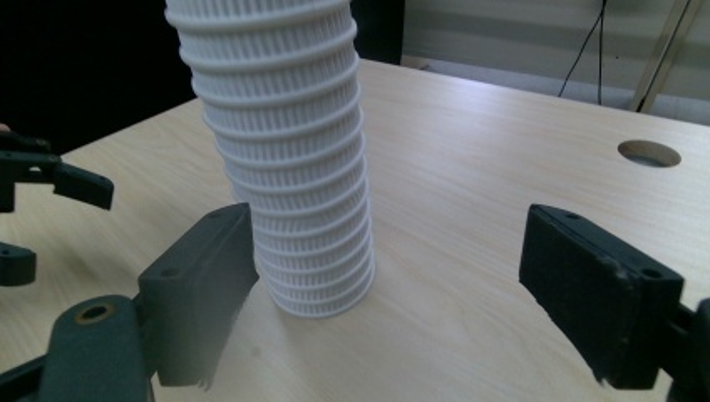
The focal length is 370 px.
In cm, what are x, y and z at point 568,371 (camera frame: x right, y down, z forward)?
(11.8, 9.4, 19.9)

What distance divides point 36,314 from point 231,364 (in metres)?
0.164

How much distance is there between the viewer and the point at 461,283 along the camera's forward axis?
0.251 meters

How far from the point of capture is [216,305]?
75 millimetres

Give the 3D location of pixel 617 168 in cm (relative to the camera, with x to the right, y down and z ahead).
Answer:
(24.4, -3.0, 33.6)

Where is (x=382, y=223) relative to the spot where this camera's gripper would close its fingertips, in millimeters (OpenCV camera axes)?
(15, 13, 191)

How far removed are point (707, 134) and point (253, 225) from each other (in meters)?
0.454

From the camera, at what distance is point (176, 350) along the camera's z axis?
6.9 cm

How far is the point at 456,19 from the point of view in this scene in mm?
1529

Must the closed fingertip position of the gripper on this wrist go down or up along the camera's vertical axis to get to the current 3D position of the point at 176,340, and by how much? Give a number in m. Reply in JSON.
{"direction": "down", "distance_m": 0.020}

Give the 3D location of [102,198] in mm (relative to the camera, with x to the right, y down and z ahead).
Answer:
(-184, -1, 265)

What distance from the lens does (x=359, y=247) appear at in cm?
22.1

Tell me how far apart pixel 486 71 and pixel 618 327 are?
5.534ft

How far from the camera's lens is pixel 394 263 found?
270mm

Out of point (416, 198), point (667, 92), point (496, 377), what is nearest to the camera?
point (496, 377)

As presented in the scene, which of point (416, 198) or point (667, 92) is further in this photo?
point (667, 92)

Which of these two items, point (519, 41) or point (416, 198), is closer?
point (416, 198)

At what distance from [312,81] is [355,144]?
0.145ft

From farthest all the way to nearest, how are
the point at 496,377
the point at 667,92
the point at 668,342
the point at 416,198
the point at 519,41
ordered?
1. the point at 519,41
2. the point at 667,92
3. the point at 416,198
4. the point at 496,377
5. the point at 668,342

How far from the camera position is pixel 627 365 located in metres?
0.068

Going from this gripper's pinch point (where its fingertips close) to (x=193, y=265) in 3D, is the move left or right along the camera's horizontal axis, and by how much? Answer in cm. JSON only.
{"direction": "left", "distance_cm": 4.0}

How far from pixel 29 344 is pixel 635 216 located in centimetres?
45.1

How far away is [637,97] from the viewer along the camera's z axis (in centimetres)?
126.4

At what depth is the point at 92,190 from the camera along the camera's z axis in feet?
0.853

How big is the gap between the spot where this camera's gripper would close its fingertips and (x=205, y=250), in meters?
0.055

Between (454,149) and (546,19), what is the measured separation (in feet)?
4.133
